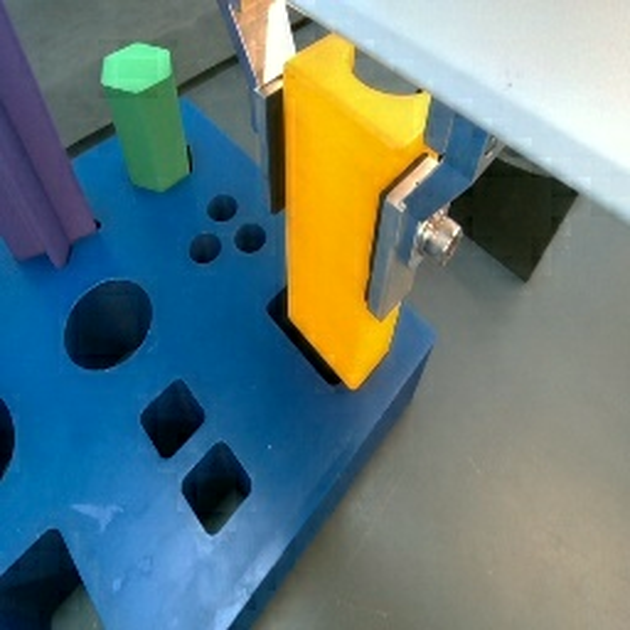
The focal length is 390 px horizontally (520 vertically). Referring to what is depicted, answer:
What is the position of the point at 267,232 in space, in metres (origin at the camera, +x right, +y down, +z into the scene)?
(-0.024, -0.038, 0.229)

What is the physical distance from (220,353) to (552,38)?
6.29 inches

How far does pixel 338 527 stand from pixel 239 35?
0.17 meters

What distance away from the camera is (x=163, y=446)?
199 millimetres

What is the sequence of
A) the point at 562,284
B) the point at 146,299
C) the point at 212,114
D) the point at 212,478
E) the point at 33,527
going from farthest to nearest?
the point at 212,114, the point at 562,284, the point at 146,299, the point at 212,478, the point at 33,527

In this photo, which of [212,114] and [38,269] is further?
[212,114]

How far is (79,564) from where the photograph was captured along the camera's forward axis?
14.6 centimetres

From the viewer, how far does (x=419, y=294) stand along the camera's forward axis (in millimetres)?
278

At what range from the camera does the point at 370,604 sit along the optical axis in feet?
0.61

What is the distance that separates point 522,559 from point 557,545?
0.02 meters

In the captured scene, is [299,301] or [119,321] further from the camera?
[119,321]

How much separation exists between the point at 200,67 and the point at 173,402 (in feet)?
0.97

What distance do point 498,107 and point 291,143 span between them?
0.272 ft

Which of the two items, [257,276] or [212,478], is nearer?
[212,478]

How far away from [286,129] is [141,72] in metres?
0.12

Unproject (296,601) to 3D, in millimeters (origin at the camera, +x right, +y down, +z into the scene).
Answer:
(-5, 104, 187)

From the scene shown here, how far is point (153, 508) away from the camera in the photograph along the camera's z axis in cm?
15.6

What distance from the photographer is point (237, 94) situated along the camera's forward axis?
38.6 centimetres

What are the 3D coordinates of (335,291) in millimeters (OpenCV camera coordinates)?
(11, -8, 156)

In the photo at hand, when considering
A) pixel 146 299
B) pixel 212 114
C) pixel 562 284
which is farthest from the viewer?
pixel 212 114

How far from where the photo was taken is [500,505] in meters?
0.21

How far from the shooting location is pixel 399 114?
11.4 centimetres

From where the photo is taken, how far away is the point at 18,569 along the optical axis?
0.15 metres
